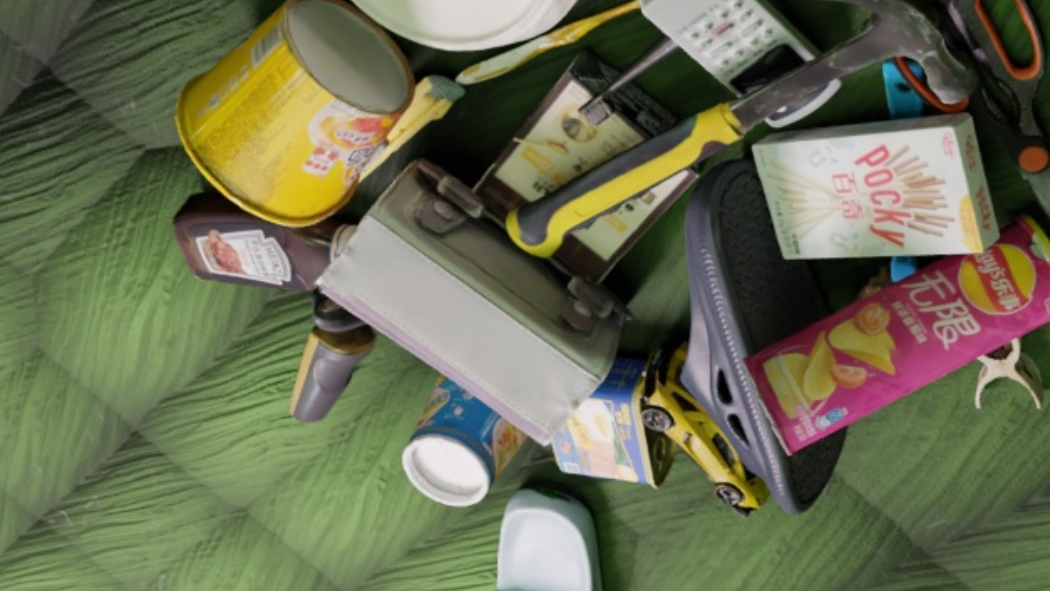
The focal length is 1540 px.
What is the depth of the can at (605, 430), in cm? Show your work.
Edges: (620, 357), (620, 482)
Actual size across the line of sight ≈ 9.7 cm
Size in pixels = 482 − 357 = 125 px
Distance from the camera = focal length × actual size ÷ size in pixels = 1540 × 9.7 ÷ 125 = 119.5 cm
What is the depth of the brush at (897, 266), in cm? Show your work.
Edges: (897, 62), (875, 291)
Actual size across the line of sight ≈ 15.6 cm
Size in pixels = √((897 − 875)² + (291 − 62)²) = 230 px
Distance from the camera = focal length × actual size ÷ size in pixels = 1540 × 15.6 ÷ 230 = 104.5 cm
